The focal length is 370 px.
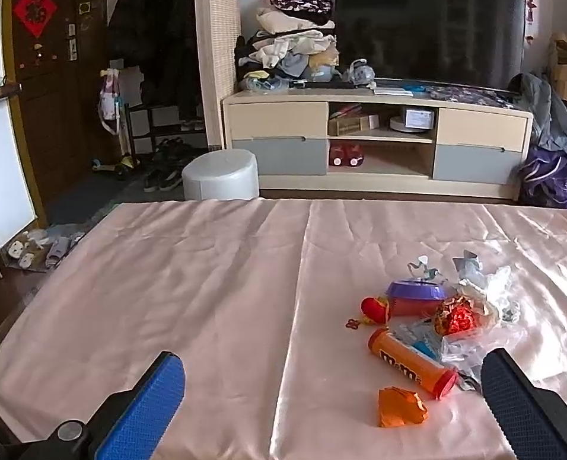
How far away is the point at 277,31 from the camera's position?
5.481ft

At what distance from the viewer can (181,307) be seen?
1.460 ft

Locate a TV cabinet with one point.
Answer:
[376,140]

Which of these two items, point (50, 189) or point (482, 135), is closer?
point (482, 135)

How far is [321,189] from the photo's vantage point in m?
1.74

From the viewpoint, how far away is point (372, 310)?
384 mm

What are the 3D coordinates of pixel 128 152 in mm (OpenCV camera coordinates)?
(-997, -495, 2152)

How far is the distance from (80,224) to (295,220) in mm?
1427

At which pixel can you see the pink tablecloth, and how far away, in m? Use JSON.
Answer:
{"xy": [193, 296], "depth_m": 0.464}

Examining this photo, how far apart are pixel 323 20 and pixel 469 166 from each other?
1.04 m

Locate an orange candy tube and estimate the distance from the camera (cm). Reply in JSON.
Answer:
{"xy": [412, 364], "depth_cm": 31.1}

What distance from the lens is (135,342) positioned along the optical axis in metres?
0.39

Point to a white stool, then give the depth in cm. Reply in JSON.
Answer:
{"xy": [220, 175], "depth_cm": 133.7}

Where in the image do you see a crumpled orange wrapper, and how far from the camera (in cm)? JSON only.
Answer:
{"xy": [401, 408], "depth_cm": 27.9}

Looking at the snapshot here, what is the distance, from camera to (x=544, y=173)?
54.56 inches

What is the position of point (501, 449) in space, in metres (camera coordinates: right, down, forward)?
(0.183, 0.191, 0.232)

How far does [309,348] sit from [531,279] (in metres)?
0.34

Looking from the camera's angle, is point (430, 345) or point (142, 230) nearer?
point (430, 345)

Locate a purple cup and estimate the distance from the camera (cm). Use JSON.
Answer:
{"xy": [415, 293], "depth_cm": 38.0}

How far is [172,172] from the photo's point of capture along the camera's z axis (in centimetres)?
195.8

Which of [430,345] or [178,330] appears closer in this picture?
[430,345]

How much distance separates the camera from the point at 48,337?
0.40 metres

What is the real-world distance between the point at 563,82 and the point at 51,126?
9.558 feet
